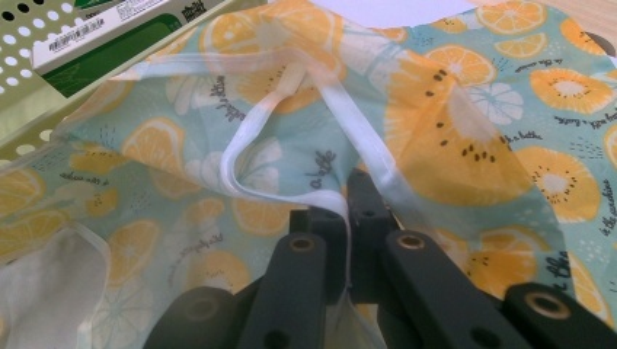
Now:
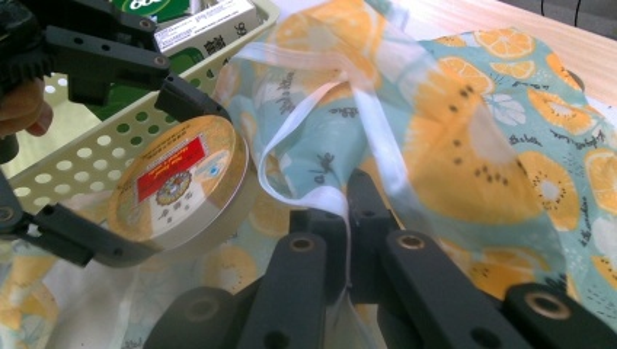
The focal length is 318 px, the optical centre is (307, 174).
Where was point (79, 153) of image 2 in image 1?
[42, 135]
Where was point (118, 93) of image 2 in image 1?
[84, 67]
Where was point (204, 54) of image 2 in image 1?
[183, 25]
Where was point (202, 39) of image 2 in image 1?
[180, 8]
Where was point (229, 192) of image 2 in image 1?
moved
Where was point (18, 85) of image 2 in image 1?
out of view
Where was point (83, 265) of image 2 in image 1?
moved
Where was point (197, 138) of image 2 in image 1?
moved
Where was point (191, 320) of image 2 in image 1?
on the gripper
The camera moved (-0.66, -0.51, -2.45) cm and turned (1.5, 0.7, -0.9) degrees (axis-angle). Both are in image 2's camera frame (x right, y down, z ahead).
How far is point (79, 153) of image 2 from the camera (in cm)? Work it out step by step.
In image 1: (42, 135)
Lens distortion: small
With the camera's turn undone = (42, 135) rotated by (-1.5, -0.7, 0.9) degrees = (37, 139)
Shift in x = 37 - 79 = -42 px
Pixels from centre = 37 - 307 = -270 px
Depth = (focal length · move right - pixels from centre · move ahead) / shift = (318 · (-0.66) - (-270) · (-2.45)) / (-42) = (-209.88 - 661.5) / (-42) = -871.38 / (-42) = 20.7 cm
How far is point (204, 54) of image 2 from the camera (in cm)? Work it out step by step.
In image 1: (183, 25)
Lens distortion: small
With the camera's turn undone = (183, 25) rotated by (-1.5, -0.7, 0.9) degrees = (182, 32)
Shift in x = 182 - 204 = -22 px
Pixels from centre = 182 - 307 = -125 px
Depth = (focal length · move right - pixels from centre · move ahead) / shift = (318 · (-0.66) - (-125) · (-2.45)) / (-22) = (-209.88 - 306.25) / (-22) = -516.13 / (-22) = 23.5 cm
